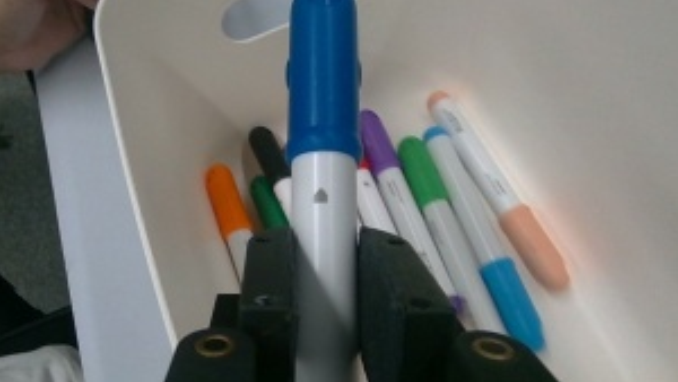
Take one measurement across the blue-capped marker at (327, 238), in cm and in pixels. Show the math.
Real size ≈ 1.2 cm
Opposite edges: (299, 238), (355, 238)
Apparent size = 355 − 299 = 56 px
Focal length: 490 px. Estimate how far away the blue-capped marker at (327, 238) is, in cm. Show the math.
Distance = focal length × real size / apparent size = 490 × 1.2 / 56 = 10.5 cm
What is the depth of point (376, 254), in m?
0.09
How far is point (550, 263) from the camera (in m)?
0.24
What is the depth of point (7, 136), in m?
1.26
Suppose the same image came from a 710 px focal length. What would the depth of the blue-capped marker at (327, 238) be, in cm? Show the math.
Distance = focal length × real size / apparent size = 710 × 1.2 / 56 = 15.2 cm
